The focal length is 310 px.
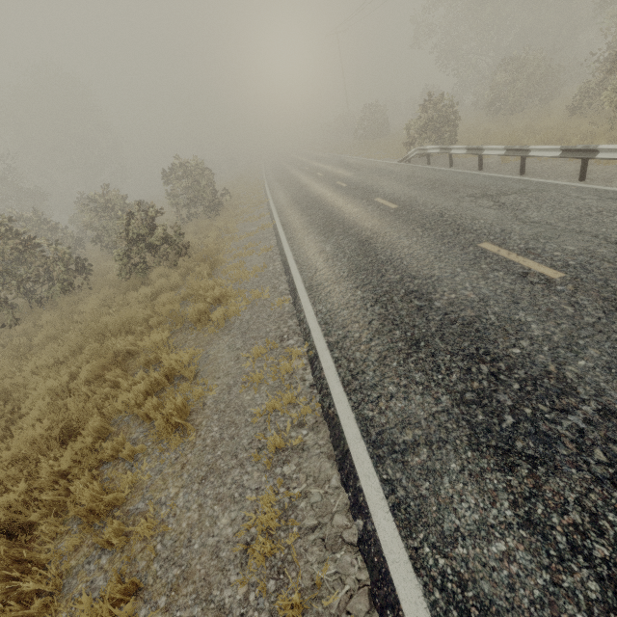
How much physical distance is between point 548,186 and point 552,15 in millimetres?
26846

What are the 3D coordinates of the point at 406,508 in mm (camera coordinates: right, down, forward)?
(832, 1701, 2623)

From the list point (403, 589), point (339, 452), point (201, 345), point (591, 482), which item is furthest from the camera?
point (201, 345)

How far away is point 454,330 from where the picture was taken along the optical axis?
13.8 ft

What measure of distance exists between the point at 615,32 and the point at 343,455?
22206 mm

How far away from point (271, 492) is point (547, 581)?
2.26m

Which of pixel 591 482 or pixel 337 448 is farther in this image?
pixel 337 448

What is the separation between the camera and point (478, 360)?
144 inches

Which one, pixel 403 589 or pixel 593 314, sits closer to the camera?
pixel 403 589

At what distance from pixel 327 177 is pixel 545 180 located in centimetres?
1203

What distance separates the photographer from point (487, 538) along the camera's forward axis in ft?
7.50

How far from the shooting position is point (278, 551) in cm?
261

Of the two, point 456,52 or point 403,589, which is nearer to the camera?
point 403,589

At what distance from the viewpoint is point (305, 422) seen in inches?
149

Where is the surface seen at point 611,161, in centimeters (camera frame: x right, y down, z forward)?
(837, -406, 852)

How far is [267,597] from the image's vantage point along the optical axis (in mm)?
2510

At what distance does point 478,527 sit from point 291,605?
1578mm

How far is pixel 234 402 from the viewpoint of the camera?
456 centimetres

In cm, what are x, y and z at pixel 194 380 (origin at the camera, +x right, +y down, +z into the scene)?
(-196, 123, 530)

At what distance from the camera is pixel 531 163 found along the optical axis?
10.7 meters

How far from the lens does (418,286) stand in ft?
17.7

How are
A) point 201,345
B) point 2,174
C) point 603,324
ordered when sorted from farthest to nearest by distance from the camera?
point 2,174 → point 201,345 → point 603,324
